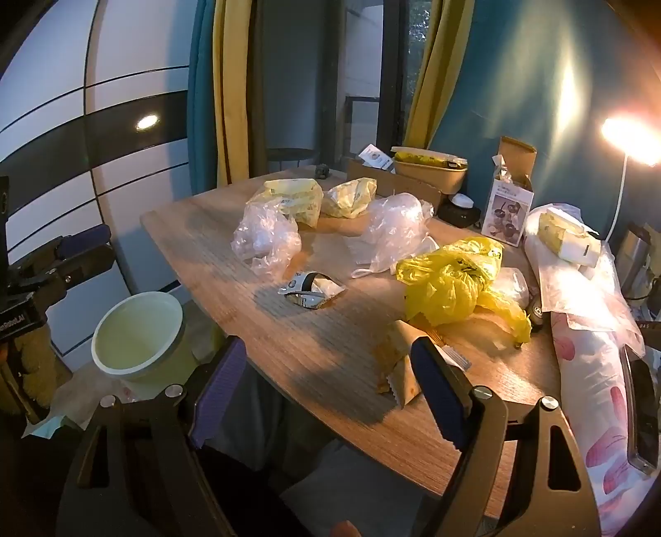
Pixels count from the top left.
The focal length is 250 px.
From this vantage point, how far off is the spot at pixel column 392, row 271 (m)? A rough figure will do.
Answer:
0.31 metres
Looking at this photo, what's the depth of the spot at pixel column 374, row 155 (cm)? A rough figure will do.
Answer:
57 centimetres
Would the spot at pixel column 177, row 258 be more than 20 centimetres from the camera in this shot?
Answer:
yes
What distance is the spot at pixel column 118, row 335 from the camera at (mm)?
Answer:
393 millimetres
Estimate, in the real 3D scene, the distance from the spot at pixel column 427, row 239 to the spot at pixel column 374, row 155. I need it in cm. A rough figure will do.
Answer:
37 centimetres
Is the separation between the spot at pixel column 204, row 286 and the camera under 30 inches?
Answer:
yes
